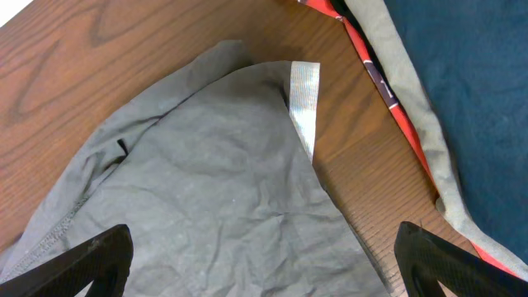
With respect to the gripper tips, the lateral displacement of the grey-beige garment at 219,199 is 4.3cm to the left.
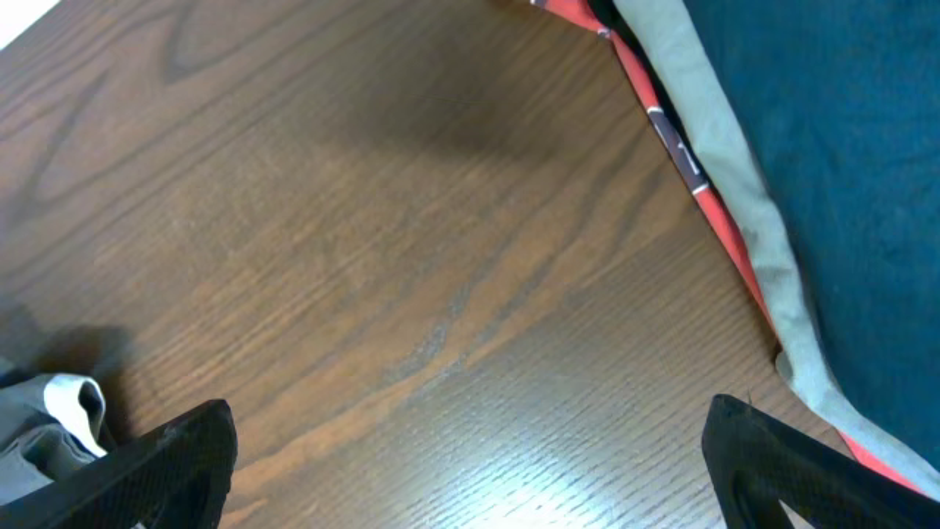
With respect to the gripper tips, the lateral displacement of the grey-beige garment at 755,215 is 12.8cm to the right.
